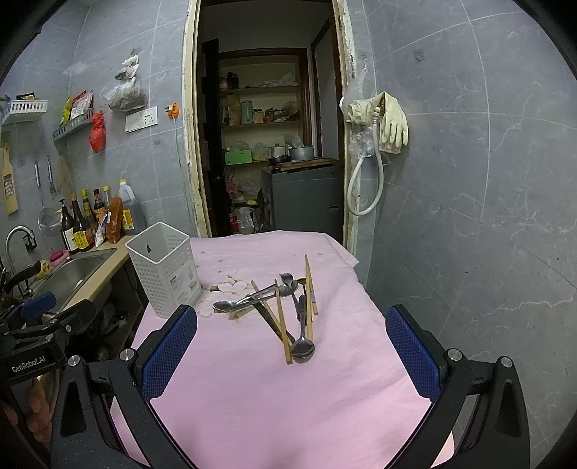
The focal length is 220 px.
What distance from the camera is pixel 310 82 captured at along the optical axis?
169.1 centimetres

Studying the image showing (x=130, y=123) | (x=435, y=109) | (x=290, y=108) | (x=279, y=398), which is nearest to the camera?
(x=279, y=398)

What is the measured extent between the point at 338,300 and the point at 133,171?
98.8 centimetres

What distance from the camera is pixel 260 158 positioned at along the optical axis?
2034 mm

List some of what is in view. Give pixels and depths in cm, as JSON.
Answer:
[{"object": "pink-covered table", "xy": [252, 397], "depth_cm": 25.0}, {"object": "fork", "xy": [289, 281], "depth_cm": 48.4}, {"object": "white perforated utensil holder", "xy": [166, 269], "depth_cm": 34.2}, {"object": "grey cabinet", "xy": [303, 198], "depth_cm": 134.7}]

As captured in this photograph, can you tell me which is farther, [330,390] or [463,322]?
[463,322]

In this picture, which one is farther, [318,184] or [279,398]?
[318,184]

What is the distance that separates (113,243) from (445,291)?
129.3cm

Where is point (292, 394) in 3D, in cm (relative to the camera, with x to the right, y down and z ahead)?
(0.3, 20.6, 25.3)

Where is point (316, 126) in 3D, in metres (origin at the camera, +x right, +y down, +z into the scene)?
(0.245, -1.082, 1.830)

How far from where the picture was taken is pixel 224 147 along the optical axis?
200.2cm

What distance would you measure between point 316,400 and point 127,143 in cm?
112.6

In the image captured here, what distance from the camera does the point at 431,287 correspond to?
667 mm

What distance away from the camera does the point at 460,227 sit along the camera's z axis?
0.508m

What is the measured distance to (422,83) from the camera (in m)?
0.496

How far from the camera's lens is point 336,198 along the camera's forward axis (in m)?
1.397

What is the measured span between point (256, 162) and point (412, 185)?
1.687 meters

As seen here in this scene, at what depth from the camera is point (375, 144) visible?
2.473ft
